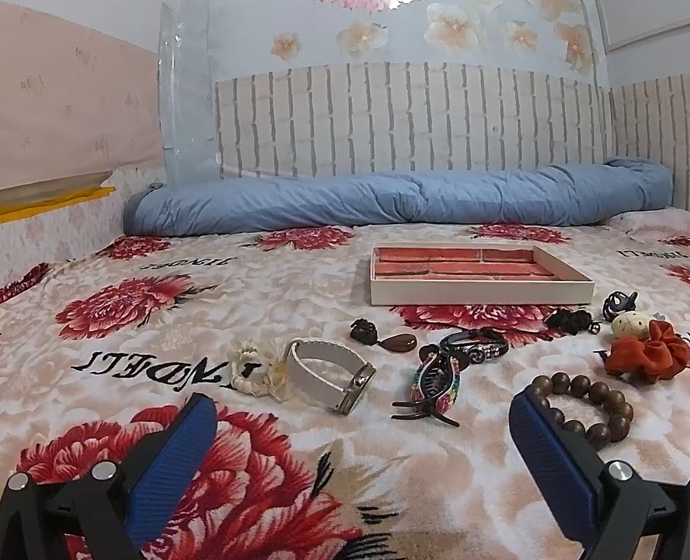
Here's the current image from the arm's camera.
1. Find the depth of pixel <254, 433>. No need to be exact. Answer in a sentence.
Measured from the camera, pixel <254, 433> is 238 millimetres away.
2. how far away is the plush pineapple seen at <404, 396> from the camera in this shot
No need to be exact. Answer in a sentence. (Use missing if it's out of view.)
missing
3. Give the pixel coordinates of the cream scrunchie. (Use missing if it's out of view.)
<255, 365>
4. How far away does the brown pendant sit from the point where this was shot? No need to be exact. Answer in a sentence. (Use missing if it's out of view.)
The z-distance from the camera to the brown pendant is 366 millimetres.
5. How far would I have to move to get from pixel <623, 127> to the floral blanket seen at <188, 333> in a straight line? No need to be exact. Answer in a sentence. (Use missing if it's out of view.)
The real-world distance between pixel <623, 127> and the floral blanket seen at <188, 333> is approximately 1835 millimetres.
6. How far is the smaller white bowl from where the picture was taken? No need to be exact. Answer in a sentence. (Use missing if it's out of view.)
missing
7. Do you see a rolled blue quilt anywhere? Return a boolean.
true
